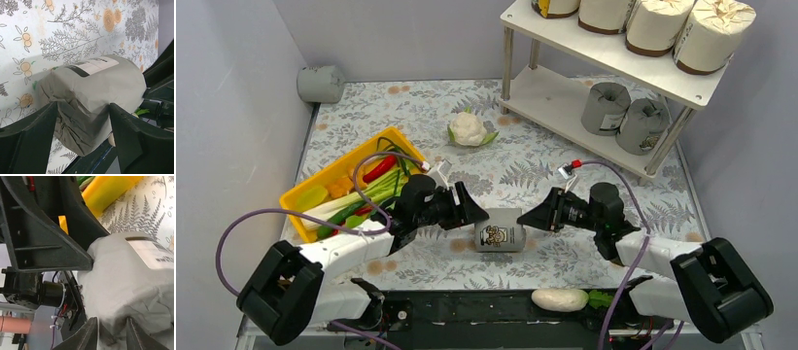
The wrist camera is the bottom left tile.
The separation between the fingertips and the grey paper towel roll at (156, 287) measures 4.0 cm.
